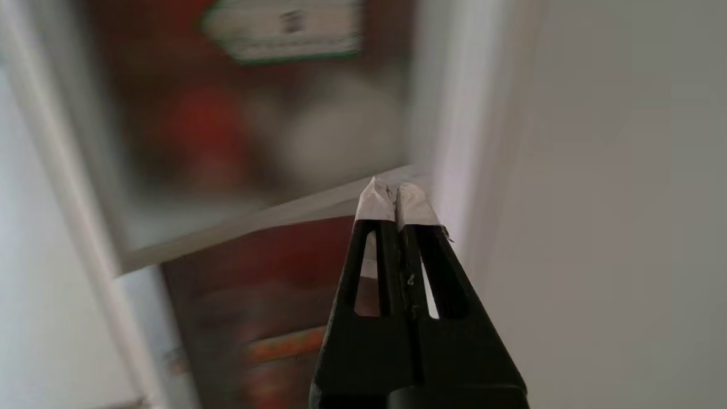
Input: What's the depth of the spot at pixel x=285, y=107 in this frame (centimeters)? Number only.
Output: 75.0
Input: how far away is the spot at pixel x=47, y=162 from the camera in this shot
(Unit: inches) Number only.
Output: 33.6
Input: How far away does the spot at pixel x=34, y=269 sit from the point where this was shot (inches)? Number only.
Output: 37.3
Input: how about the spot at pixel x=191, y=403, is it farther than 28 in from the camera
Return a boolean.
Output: true
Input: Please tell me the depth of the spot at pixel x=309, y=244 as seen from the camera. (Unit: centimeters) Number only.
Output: 88.5
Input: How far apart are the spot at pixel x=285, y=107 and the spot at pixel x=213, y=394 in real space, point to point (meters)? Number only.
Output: 0.767
